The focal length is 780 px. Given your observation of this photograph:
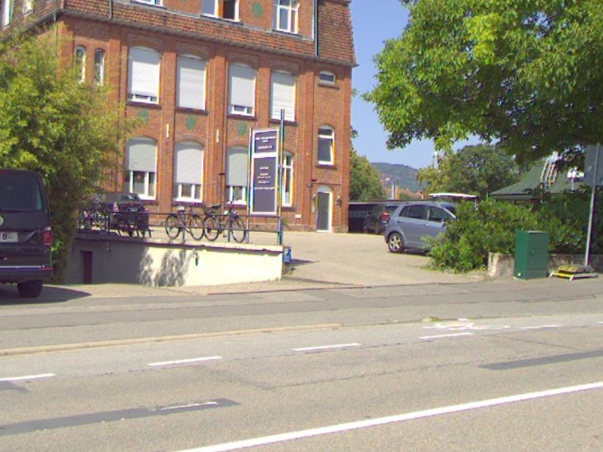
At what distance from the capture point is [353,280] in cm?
1766

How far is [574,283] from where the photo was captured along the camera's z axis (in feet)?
60.9

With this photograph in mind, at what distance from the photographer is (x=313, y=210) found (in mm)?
42058

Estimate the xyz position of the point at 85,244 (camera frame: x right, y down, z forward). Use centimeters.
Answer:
(-682, 58, 2400)

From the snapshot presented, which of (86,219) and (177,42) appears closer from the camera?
(86,219)

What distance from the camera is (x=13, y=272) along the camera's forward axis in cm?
1092

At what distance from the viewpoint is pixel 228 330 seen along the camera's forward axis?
1069 cm

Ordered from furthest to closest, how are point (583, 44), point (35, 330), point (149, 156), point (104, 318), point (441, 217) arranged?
point (149, 156) > point (441, 217) > point (583, 44) > point (104, 318) > point (35, 330)

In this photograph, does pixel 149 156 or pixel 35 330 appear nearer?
pixel 35 330

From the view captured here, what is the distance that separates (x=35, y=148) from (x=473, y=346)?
394 inches

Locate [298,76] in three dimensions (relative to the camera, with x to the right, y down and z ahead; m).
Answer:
(-0.25, -7.51, 41.07)

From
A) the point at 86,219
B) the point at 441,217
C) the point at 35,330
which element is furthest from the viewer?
the point at 86,219

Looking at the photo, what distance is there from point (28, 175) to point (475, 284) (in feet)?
32.9

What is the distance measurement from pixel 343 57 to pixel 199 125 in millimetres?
9968

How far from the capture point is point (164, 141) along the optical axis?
3595 cm

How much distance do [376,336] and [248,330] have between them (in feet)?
5.58

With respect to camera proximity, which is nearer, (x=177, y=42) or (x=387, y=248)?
(x=387, y=248)

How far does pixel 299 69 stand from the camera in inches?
1621

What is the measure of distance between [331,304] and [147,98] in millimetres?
24212

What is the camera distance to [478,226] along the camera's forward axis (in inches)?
769

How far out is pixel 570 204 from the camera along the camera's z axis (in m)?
21.7

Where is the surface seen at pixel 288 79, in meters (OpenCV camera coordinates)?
(-0.74, -7.39, 40.92)

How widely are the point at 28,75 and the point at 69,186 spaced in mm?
2510
